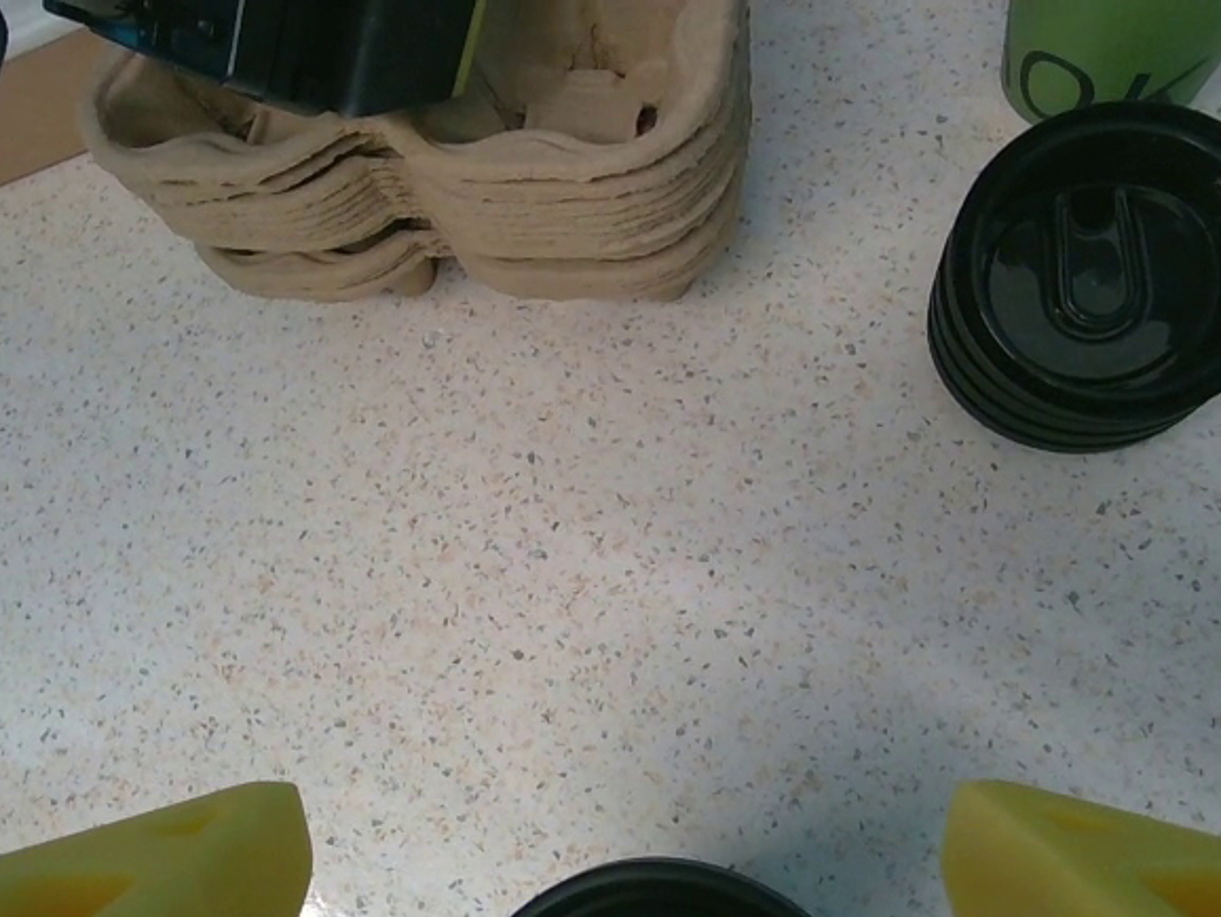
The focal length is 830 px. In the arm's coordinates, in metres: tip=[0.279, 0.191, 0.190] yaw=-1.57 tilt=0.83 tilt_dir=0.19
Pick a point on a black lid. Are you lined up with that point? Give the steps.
Black lid: at (1107, 296)
Where the gripper would land if lowered straight down: (740, 822)
Offset right in the picture ≈ 0.120 m
Offset up in the picture ≈ 0.144 m
Picture right, in the arm's axes = (cos(yaw), sin(yaw)) = (cos(-1.57), sin(-1.57)) = (0.001, -1.000)
Picture up, in the arm's axes = (-sin(yaw), cos(yaw)) = (1.000, 0.001)
Move = offset right × picture right + offset up × picture up = 0.120 × (0.001, -1.000) + 0.144 × (1.000, 0.001) = (0.144, -0.120) m
Target = tip + move = (0.279, 0.191) + (0.144, -0.120) = (0.423, 0.071) m
Length of the move = √(0.144² + (-0.120)²) = 0.187 m
Lined up (within 0.02 m)? 0.187 ≥ 0.02, so no
